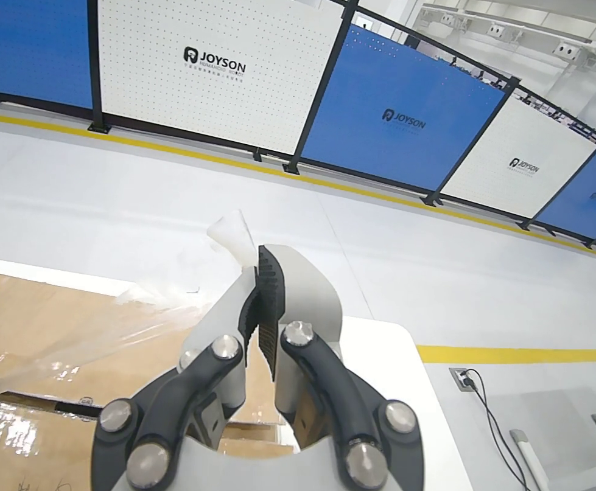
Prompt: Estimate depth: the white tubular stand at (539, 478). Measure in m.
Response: about 1.1 metres

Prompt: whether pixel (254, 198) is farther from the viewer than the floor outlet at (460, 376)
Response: yes

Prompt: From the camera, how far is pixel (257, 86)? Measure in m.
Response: about 2.0 metres

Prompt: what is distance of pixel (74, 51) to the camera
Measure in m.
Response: about 1.6 metres

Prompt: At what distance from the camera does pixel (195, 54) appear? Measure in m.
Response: about 1.8 metres

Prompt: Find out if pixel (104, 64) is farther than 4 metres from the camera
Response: no

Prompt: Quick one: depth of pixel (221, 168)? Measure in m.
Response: about 2.0 metres

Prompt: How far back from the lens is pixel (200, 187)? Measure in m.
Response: about 1.8 metres

